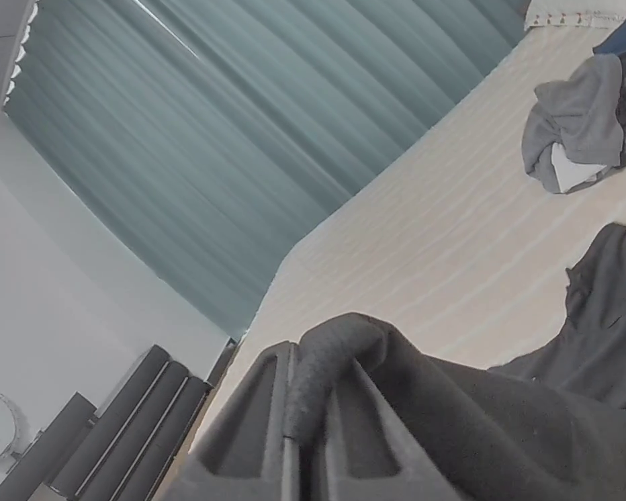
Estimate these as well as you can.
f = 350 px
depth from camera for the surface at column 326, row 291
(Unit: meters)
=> That's 1.100 meters.
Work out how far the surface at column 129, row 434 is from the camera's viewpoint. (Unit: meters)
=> It's roughly 1.987 meters from the lens.
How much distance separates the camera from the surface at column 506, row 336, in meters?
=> It's roughly 0.471 meters from the lens.
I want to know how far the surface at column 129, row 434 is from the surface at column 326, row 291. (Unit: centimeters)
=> Looks like 181.7 centimeters.
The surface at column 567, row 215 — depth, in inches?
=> It's 19.5 inches away.
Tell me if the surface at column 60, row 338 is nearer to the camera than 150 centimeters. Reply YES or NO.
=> NO.
